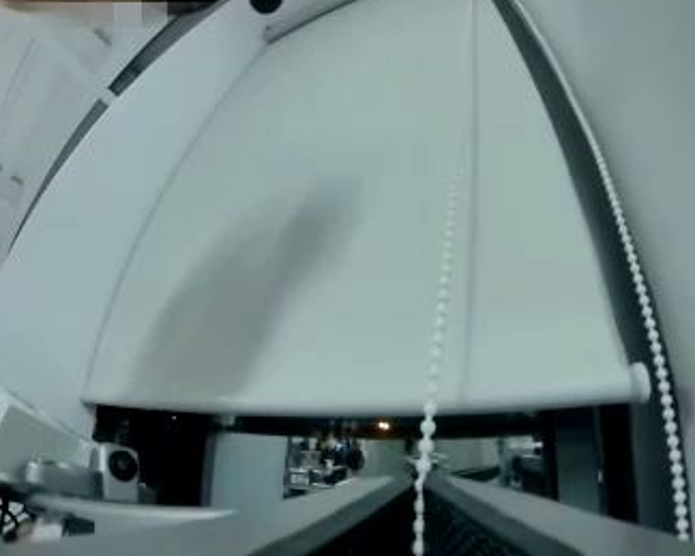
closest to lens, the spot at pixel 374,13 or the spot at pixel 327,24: The spot at pixel 374,13.
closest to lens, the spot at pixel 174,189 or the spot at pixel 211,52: The spot at pixel 174,189.
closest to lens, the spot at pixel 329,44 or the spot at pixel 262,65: The spot at pixel 329,44.
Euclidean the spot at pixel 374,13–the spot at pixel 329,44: 15.4 cm.
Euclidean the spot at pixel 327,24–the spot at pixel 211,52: 34.4 cm.
